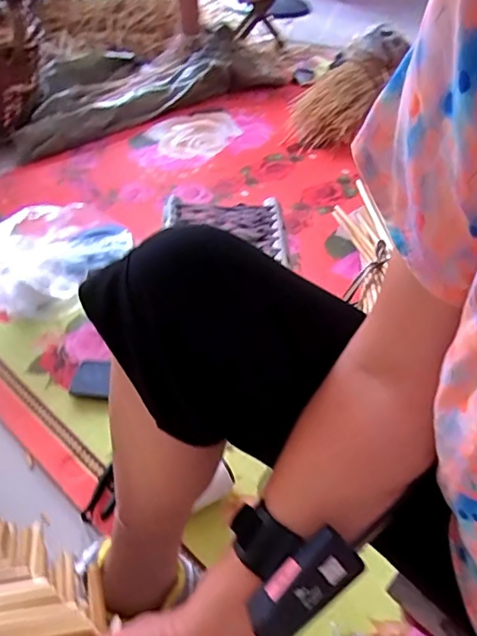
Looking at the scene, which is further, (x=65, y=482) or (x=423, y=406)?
(x=65, y=482)

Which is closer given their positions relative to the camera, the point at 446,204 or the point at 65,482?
the point at 446,204

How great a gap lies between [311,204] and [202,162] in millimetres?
330

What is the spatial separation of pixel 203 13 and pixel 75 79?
3.234ft

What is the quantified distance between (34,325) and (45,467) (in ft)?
0.956

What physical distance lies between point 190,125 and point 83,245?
0.678 metres

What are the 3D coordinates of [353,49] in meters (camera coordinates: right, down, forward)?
(0.373, -0.872, 1.708)

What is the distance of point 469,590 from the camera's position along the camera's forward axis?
0.349m

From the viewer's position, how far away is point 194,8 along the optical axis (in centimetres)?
225.4

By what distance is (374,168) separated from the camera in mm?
294

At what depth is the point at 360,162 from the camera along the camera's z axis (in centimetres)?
29.4

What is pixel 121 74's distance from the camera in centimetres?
168.6

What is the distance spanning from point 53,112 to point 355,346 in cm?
137.2

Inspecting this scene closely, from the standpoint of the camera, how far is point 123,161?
4.448 ft

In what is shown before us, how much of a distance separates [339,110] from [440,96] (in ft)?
4.538

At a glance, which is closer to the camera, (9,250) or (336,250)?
(9,250)

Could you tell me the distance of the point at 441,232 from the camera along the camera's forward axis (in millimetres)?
259

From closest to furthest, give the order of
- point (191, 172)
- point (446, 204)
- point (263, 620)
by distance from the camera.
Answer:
point (446, 204)
point (263, 620)
point (191, 172)

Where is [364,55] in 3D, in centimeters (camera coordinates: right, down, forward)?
(40.6, -84.3, 168.8)

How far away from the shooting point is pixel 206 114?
160.9cm

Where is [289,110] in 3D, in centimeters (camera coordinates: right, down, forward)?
(15.2, -62.5, 158.7)

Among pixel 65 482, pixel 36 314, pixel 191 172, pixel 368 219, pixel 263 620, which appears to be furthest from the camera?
pixel 191 172

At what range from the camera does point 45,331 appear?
37.77 inches
